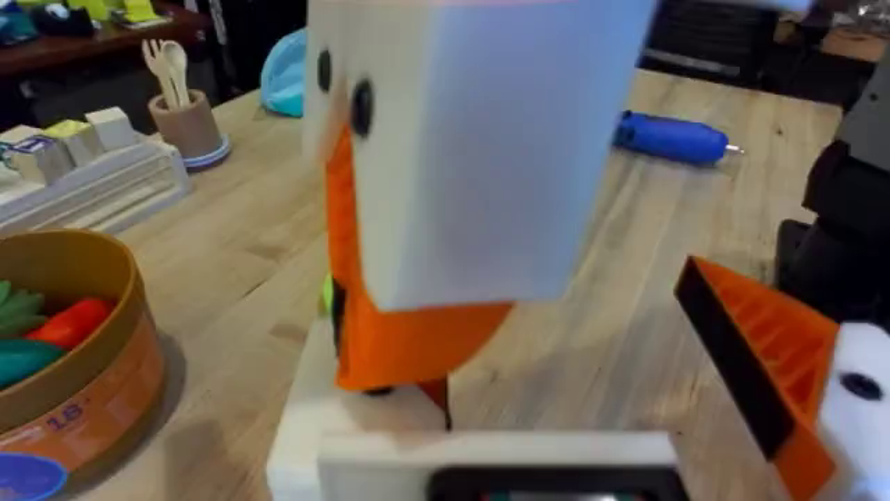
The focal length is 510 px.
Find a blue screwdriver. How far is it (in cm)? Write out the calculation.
Position in the image: (675, 139)
Opposite edges: (676, 161), (683, 121)
Apparent size = √((683 - 676)² + (161 - 121)²) = 41 px
Real size ≈ 4.6 cm
Depth = focal length × real size / apparent size = 510 × 4.6 / 41 = 57.2 cm
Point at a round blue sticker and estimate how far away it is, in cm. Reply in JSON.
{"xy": [32, 473], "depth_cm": 25.7}
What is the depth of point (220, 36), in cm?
252.9
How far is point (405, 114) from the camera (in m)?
0.08
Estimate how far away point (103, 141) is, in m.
0.48
